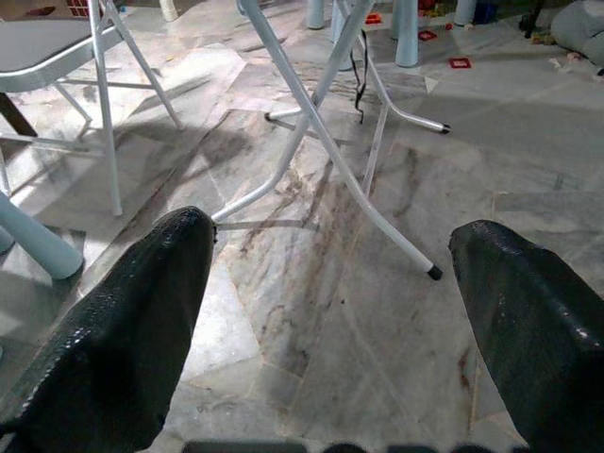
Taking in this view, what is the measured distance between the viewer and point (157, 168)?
117.5 centimetres

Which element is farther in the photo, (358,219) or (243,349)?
(358,219)

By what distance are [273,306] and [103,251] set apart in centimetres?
47.8

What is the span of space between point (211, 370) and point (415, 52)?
128.6cm

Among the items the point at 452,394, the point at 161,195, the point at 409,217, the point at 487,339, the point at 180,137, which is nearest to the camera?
the point at 487,339

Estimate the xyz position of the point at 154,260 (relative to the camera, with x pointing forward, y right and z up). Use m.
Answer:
(0.071, -0.028, -0.007)

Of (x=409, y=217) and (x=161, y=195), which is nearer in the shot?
(x=409, y=217)

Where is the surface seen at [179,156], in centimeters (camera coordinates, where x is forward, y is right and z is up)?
(120.3, -38.8, 21.6)

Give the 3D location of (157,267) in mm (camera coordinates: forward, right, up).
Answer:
(70, -27, -8)

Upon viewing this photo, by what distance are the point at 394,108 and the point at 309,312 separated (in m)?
0.63

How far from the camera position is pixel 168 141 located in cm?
125.8

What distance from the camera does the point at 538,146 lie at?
1.10m

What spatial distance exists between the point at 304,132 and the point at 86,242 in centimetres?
65.8

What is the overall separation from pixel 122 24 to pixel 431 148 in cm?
89.9

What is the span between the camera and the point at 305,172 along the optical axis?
3.650 feet

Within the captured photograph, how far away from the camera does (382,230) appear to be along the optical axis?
0.86 meters

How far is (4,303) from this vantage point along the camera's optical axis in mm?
911

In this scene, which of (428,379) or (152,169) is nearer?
(428,379)

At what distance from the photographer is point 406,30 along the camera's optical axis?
137.6cm

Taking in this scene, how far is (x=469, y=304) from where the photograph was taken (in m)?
0.09

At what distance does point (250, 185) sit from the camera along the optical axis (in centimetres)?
109.5

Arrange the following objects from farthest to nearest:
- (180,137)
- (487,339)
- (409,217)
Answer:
(180,137)
(409,217)
(487,339)

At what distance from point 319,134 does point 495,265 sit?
2.244 feet
